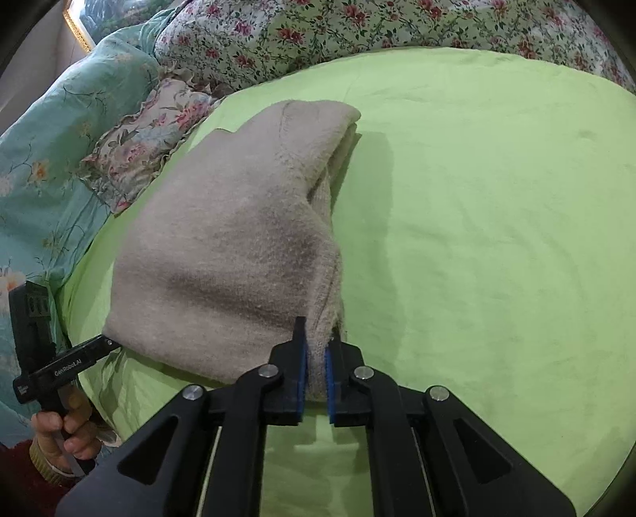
* **measured depth of pixel 228,348:** 12.8cm
* **measured depth of pixel 417,134:** 19.7cm
* **measured depth of pixel 395,84:** 25.9cm
* **measured depth of pixel 490,382:** 8.9cm
* **measured depth of pixel 351,269:** 16.1cm
